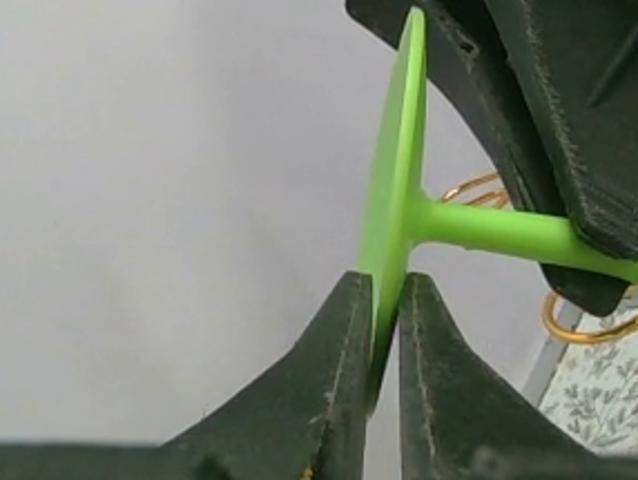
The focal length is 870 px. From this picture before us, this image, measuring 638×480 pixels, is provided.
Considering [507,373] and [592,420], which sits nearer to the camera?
[592,420]

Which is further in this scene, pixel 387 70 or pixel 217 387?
pixel 387 70

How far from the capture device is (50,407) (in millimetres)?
482

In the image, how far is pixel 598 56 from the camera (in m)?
0.179

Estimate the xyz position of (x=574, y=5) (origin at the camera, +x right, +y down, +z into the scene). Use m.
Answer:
(0.058, -0.053, 0.189)

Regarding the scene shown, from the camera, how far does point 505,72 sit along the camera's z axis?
0.196 metres

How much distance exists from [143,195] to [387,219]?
0.408 m

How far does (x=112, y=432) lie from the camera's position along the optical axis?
1.663 feet

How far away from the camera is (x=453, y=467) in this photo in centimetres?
7.2

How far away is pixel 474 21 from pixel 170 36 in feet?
1.274

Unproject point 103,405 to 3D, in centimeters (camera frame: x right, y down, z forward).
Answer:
(-11.9, 9.2, 50.4)

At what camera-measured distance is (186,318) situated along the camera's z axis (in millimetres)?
550

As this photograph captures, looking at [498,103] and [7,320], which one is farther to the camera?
[7,320]

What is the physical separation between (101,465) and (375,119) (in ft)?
2.211

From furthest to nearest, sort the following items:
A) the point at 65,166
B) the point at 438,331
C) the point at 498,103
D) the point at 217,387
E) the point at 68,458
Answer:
the point at 217,387 → the point at 65,166 → the point at 498,103 → the point at 438,331 → the point at 68,458

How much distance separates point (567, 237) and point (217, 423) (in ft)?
0.298

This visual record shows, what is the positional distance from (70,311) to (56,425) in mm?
61

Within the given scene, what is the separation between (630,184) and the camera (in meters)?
0.158

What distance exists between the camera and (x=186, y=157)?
56.4cm

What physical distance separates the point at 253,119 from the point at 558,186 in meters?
0.462

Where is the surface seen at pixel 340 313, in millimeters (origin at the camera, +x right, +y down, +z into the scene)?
(3, 10, 123)

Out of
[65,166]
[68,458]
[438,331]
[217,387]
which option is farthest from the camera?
[217,387]

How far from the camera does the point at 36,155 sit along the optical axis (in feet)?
1.620
